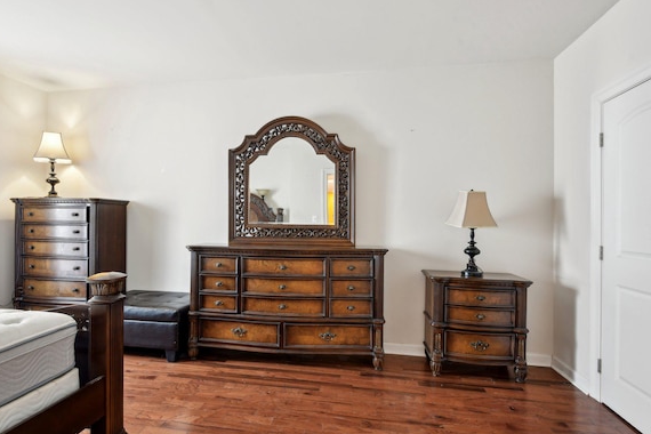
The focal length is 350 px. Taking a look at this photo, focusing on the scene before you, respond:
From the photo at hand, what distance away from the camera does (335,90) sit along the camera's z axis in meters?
3.33

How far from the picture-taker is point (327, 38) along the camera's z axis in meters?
2.70

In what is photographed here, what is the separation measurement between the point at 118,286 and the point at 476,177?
9.43 feet

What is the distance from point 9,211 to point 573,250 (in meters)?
5.17

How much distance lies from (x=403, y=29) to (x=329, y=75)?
93cm

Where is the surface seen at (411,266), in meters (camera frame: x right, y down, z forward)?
(0.79, 0.46, 3.21)

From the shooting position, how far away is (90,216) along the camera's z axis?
3111 millimetres

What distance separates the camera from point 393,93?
326cm

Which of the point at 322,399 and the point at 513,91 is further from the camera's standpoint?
the point at 513,91

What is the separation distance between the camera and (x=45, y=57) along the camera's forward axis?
9.82 feet

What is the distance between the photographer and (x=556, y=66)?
3.03 m

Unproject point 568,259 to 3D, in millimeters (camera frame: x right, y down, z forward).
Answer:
(1915, 340, 2818)

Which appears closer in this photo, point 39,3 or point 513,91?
point 39,3

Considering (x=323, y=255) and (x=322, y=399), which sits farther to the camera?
(x=323, y=255)

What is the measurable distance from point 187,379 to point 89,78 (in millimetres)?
3064

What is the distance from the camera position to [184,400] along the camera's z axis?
2247 mm

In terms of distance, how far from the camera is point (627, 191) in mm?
2197

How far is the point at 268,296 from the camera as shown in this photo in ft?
9.48

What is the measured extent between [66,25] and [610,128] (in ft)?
12.6

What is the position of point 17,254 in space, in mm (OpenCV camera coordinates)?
(-2949, 356, 3214)

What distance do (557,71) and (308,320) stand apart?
2953 mm
